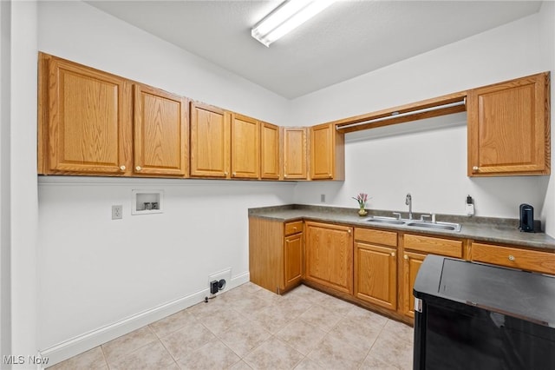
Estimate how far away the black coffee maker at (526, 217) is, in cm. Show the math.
Opposite edges: (526, 203), (526, 232)
Real size ≈ 23.9 cm
Size in pixels = 232 - 203 = 29 px
Focal length ≈ 220 px
Distance = focal length × real size / size in pixels = 220 × 23.9 / 29 = 181.3 cm
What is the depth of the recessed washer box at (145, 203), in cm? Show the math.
Opposite edges: (131, 202), (163, 202)
Real size ≈ 31.1 cm
Size in pixels = 163 - 131 = 32 px
Distance = focal length × real size / size in pixels = 220 × 31.1 / 32 = 213.8 cm
